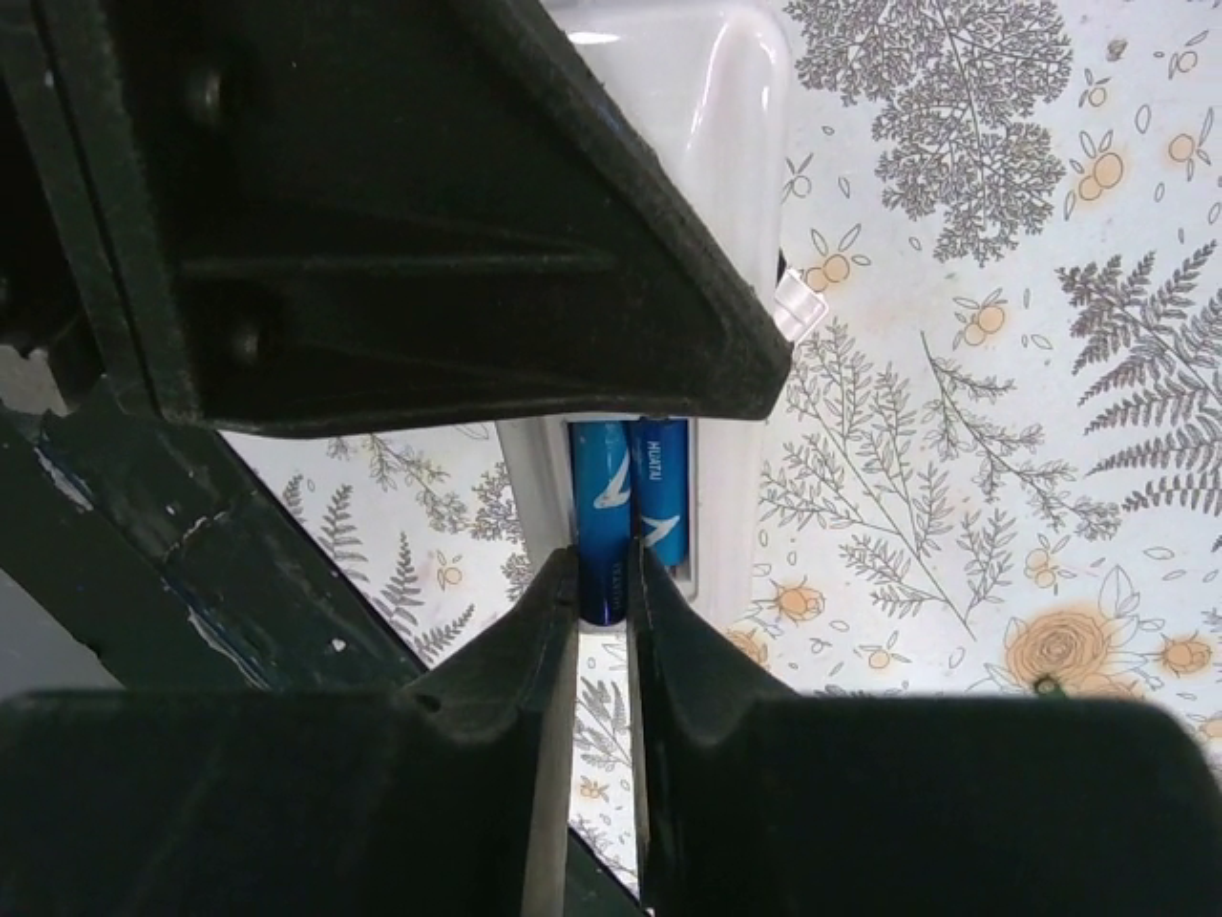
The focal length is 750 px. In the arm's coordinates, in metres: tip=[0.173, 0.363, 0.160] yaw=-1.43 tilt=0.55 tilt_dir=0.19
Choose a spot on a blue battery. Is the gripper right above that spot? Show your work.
Blue battery: pixel (596, 440)
Going straight down, the gripper lands at: (604, 563)
Offset right in the image: about -0.001 m
Offset up in the image: about 0.028 m
Image right, in the arm's axes = (cos(yaw), sin(yaw)) = (cos(-1.43), sin(-1.43)) = (0.140, -0.990)
Image up, in the arm's axes = (-sin(yaw), cos(yaw)) = (0.990, 0.140)
Move = offset right * image right + offset up * image up = -0.001 * (0.140, -0.990) + 0.028 * (0.990, 0.140) = (0.028, 0.005) m
Target = tip + move = (0.173, 0.363) + (0.028, 0.005) = (0.201, 0.368) m
Length of the move = sqrt(0.028^2 + 0.005^2) = 0.028 m
Lined up (within 0.02 m)? 0.028 >= 0.02, so no
